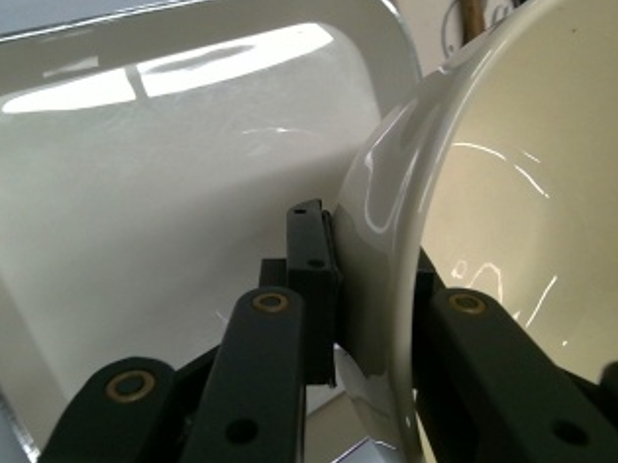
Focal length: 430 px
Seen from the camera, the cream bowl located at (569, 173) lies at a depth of 16.4 centimetres.
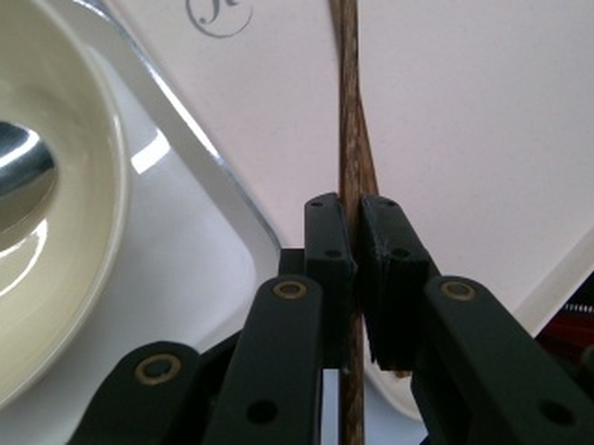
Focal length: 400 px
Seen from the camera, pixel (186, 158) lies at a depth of 16.5 centimetres.
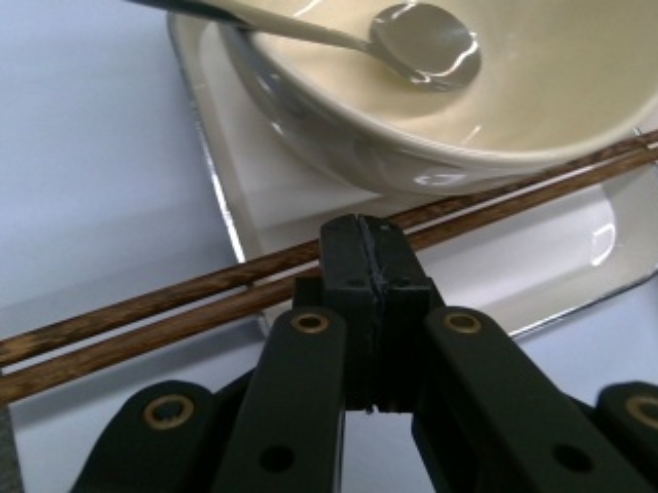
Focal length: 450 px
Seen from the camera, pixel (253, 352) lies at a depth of 13.4 centimetres.
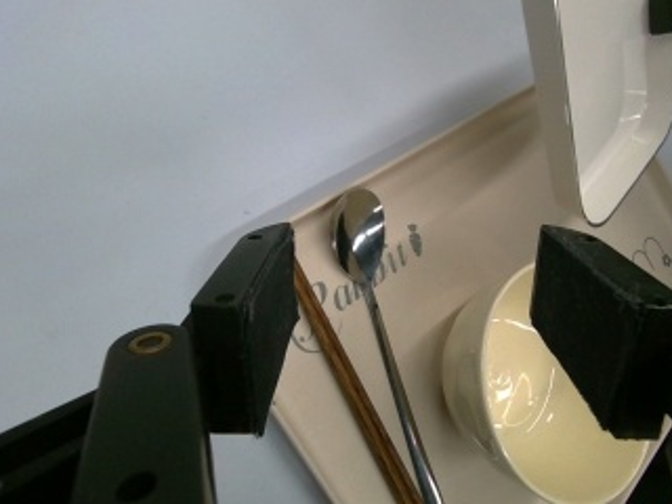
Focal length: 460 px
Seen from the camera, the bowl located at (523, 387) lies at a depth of 28.5 centimetres.
